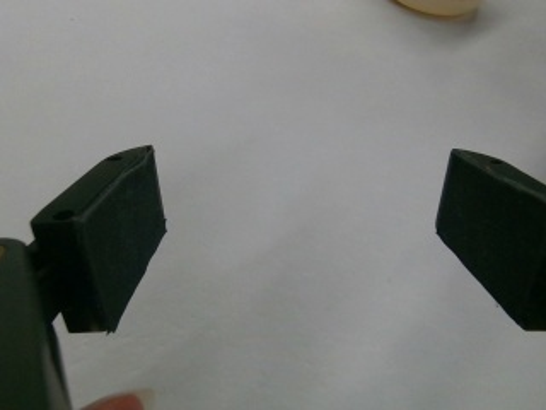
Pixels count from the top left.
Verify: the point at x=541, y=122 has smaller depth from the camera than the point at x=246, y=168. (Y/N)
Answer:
N
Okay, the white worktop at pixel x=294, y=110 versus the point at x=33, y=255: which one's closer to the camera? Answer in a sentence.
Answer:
Of the white worktop at pixel x=294, y=110 and the point at x=33, y=255, nearest the camera position is the point at x=33, y=255.
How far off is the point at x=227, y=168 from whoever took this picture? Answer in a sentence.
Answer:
The photo places the point at x=227, y=168 at a depth of 20.0 cm.
